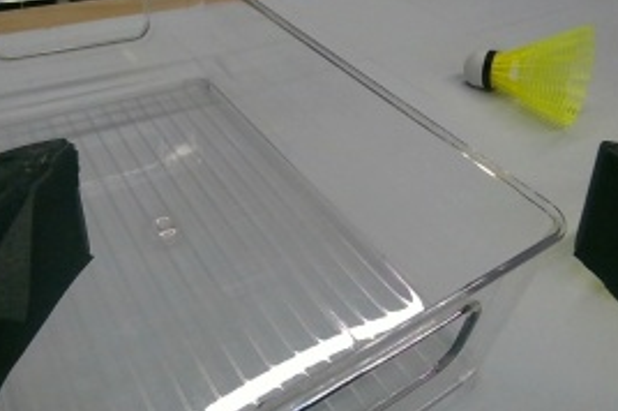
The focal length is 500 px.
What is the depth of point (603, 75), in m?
0.411
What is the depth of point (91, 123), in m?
0.290
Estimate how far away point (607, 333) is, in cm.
20.9
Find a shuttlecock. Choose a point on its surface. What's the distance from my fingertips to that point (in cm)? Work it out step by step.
Where the fingertips would meet: at (331, 168), depth: about 10.8 cm
Shuttlecock: at (538, 72), depth: about 32.4 cm
Forward = object depth - fingertip depth = 32.4 - 10.8 = 21.6 cm
Right of the fingertips: about 14.4 cm
Down from the fingertips: about -7.1 cm
Straight-line distance = sqrt(forward^2 + right^2 + down^2) = sqrt(21.6^2 + 14.4^2 + (-7.1)^2) = 26.9 cm
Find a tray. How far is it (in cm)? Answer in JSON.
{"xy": [282, 310], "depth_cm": 20.3}
